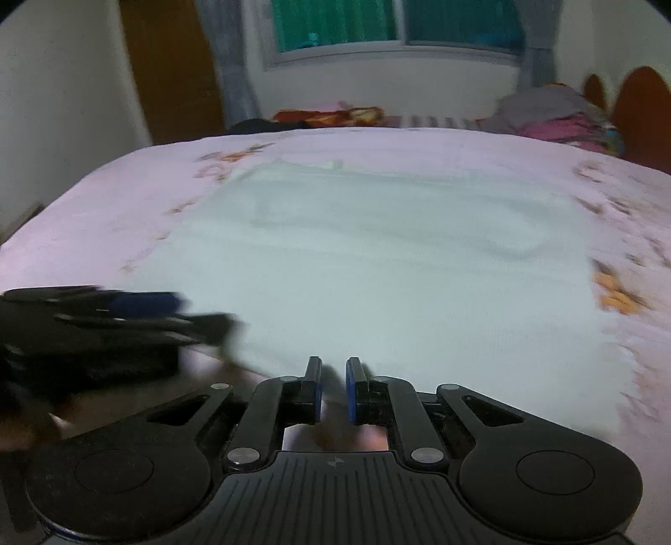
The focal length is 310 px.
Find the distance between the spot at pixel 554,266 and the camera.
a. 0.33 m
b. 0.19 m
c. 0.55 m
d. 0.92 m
b

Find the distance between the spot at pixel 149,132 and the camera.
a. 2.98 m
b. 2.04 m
b

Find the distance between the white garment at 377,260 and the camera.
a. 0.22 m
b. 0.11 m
a

